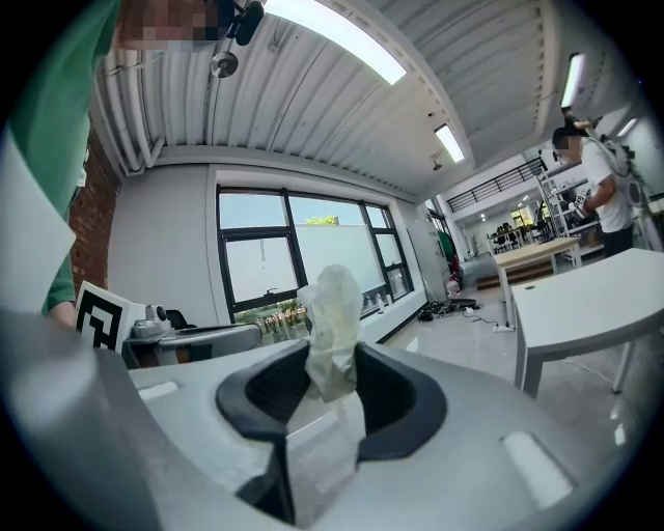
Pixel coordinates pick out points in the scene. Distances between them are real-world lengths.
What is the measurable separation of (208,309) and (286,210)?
1570 millimetres

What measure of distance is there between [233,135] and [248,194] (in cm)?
78.0

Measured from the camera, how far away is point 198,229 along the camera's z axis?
3.953 ft

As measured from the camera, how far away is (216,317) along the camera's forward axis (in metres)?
1.15

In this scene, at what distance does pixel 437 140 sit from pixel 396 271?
106.27 inches

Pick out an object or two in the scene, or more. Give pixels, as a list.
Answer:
- trash (335, 311)

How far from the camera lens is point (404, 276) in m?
3.47

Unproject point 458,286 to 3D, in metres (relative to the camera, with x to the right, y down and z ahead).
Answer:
(2.443, 0.421, 2.584)

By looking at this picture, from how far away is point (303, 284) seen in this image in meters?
1.94

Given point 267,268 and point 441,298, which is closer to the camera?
point 267,268

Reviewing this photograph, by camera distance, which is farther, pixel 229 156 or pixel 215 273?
pixel 229 156

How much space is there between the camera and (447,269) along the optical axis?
3.20 meters

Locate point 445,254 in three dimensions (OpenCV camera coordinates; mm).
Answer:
(3022, -288, 3690)

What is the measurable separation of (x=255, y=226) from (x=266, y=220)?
0.17 m

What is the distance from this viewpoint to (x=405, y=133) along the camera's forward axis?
1818 mm

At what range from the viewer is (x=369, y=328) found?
2.05 metres

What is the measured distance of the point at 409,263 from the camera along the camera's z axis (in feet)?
11.22
